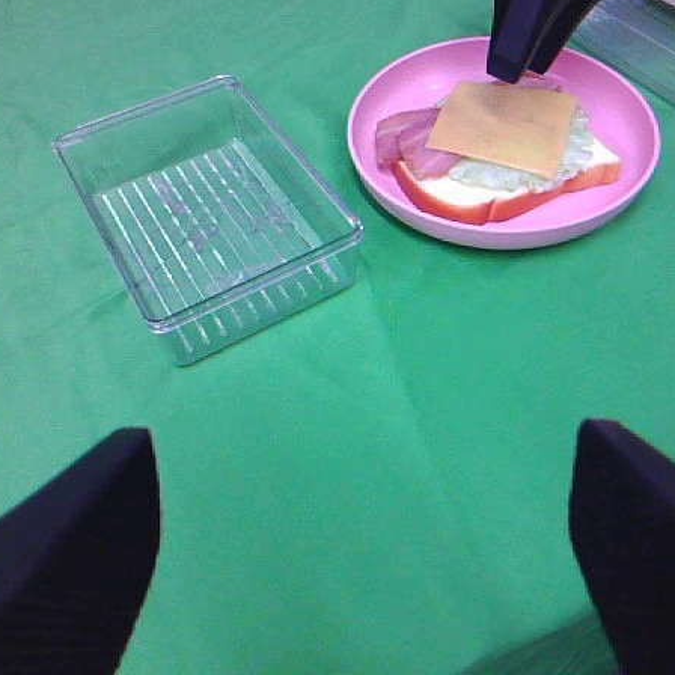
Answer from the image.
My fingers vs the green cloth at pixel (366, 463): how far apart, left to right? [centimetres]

Right by 0.6 centimeters

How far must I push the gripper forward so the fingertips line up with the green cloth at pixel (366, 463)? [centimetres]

22.6 centimeters

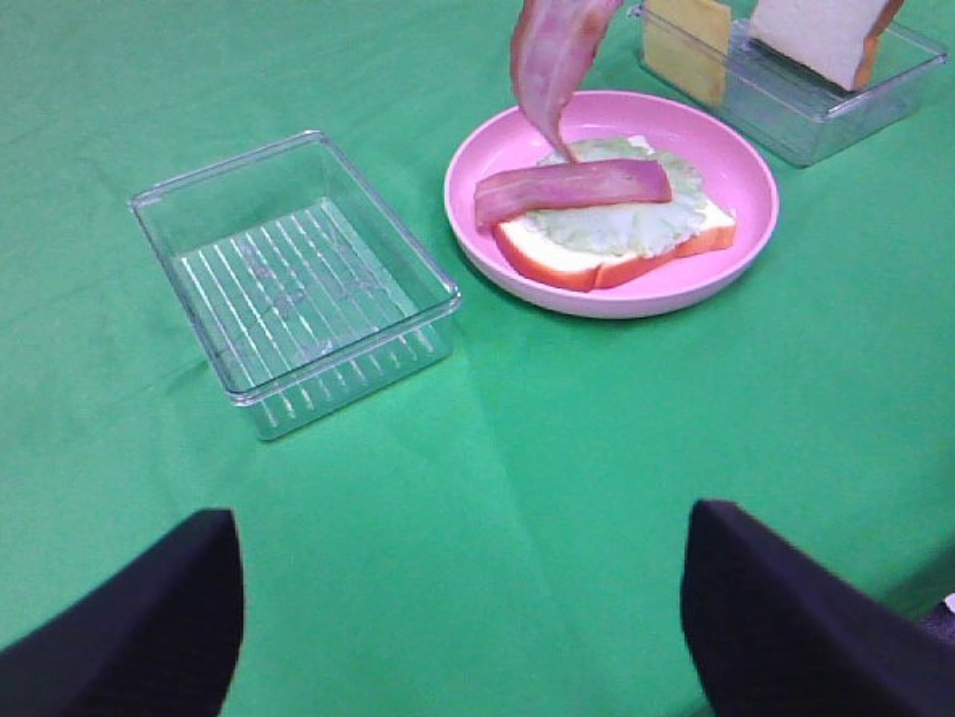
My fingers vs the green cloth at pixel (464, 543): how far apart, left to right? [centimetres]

Right by 0.6 centimeters

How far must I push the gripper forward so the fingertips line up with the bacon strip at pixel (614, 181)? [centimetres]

41.3 centimeters

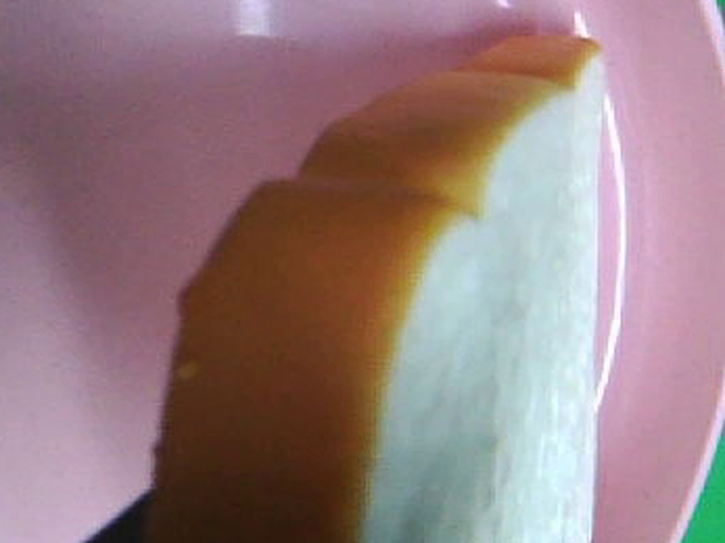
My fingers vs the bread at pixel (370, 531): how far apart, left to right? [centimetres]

Left by 1.0 centimeters

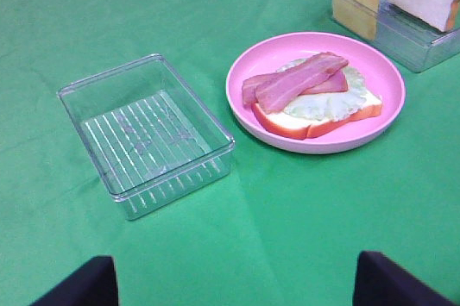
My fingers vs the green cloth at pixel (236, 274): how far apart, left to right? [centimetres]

Right by 0.6 centimeters

